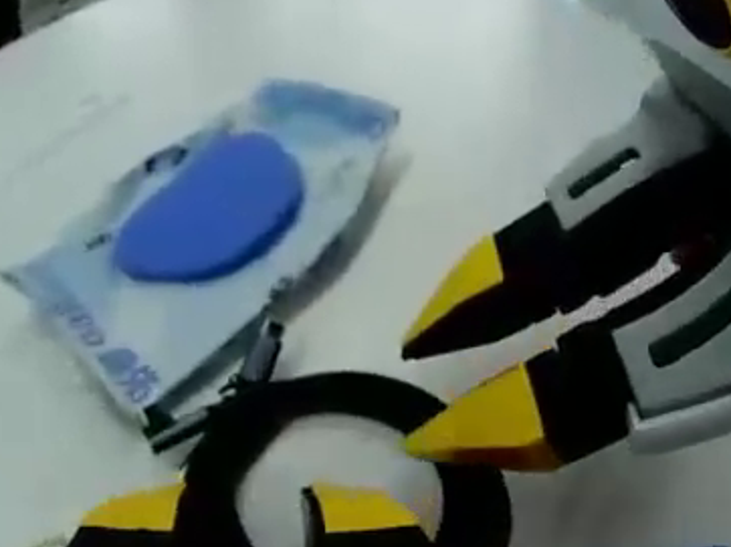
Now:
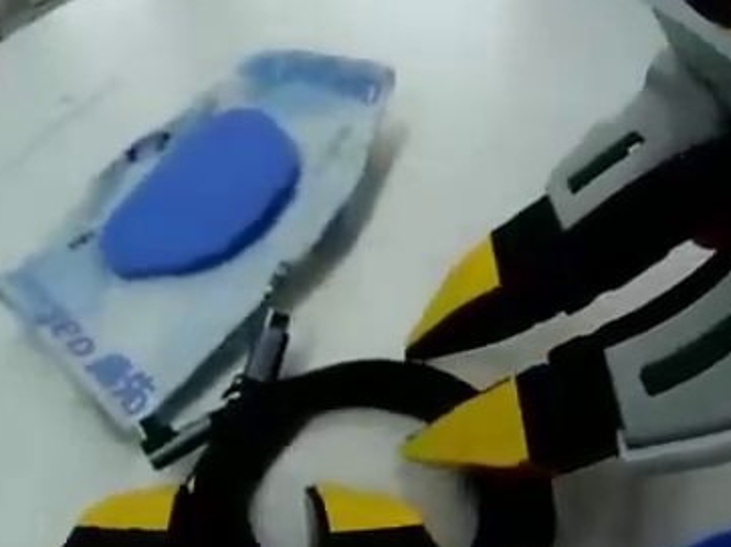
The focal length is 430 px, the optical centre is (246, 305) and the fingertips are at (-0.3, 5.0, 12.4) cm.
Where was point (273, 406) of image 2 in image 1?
[265, 405]
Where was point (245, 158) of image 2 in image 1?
[254, 179]
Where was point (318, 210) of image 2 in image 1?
[317, 234]
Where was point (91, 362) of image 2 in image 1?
[101, 353]
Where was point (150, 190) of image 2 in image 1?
[164, 201]
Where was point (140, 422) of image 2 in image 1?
[143, 410]
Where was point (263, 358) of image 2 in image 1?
[257, 362]
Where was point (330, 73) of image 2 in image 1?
[338, 108]
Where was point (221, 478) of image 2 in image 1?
[214, 469]
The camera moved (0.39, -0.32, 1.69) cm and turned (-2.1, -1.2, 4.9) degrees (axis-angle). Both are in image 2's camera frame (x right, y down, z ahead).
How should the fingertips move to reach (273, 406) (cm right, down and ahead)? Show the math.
Same point in image 1: (265, 405)
Lens distortion: small
Without the rotation = (265, 405) rotated by (2.1, 1.2, -4.9) degrees = (282, 386)
Disparity in y = 386 - 406 = -20 px
Pixels from centre = 386 - 305 = 81 px
Depth = (focal length * move down - pixels from centre * move ahead) / disparity = (430 * (-0.32) - 81 * 1.69) / (-20) = (-137.6 - 136.89) / (-20) = -274.49 / (-20) = 13.7 cm
Right of the camera = (x - centre x) * depth / focal length = (273 - 246) * 13.7 / 430 = 0.9 cm
Down from the camera = (y - centre y) * depth / focal length = (406 - 305) * 13.7 / 430 = 3.2 cm
From the fingertips = (right, down, depth) - fingertips = (0.9, 3.2, 13.7) - (-0.3, 5.0, 12.4) = (1.2, -1.8, 1.3) cm
Between the fingers? maybe
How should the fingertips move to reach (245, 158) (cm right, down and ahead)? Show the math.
Same point in image 1: (254, 179)
Lens distortion: small
Without the rotation = (254, 179) rotated by (2.1, 1.2, -4.9) degrees = (252, 161)
Disparity in x = 252 - 245 = 7 px, too small to triangulate
Depth by eye ~ 19.1 cm
Right of the camera ~ 0.0 cm
Down from the camera ~ -6.8 cm
From the fingertips = (right, down, depth) - fingertips = (0.0, -6.8, 19.1) - (-0.3, 5.0, 12.4) = (0.3, -11.8, 6.7) cm
Between the fingers? no
